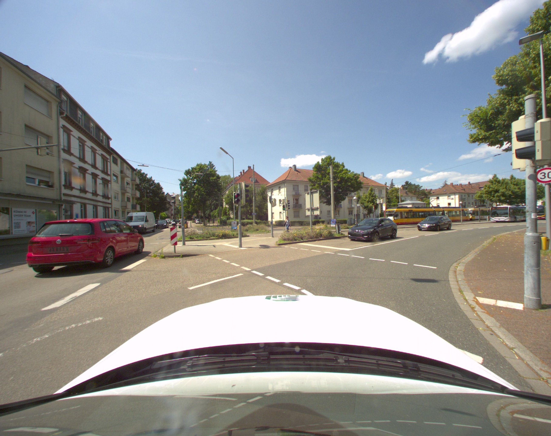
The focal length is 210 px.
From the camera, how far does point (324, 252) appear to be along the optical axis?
885cm

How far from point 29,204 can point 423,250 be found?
83.1 ft

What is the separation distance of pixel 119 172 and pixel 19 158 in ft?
78.3

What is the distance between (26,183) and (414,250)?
1009 inches

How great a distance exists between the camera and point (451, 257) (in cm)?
739

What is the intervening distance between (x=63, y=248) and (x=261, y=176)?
193 feet

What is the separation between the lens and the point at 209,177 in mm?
45887

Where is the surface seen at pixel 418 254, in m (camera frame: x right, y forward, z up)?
(5.57, 8.25, -1.47)

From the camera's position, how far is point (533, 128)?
3030 millimetres

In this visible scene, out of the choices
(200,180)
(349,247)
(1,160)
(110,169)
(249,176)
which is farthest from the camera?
(249,176)

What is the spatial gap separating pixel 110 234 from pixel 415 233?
21.0 metres

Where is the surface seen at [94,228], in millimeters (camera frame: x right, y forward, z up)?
(-5388, 6025, -340)

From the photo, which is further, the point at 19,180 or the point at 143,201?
the point at 143,201

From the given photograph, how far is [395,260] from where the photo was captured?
6991mm

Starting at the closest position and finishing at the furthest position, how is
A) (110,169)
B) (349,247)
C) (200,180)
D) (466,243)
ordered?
(349,247)
(466,243)
(110,169)
(200,180)

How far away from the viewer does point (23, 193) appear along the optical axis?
1489cm

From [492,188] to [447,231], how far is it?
75.1 metres

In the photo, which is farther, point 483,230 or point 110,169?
point 110,169

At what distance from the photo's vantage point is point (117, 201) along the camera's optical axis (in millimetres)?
33137

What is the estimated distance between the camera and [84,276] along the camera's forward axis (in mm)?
5548

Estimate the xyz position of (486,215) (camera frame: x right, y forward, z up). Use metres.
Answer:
(51.99, 51.64, 0.33)

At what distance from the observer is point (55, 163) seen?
58.8 ft

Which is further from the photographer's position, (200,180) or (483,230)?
(200,180)
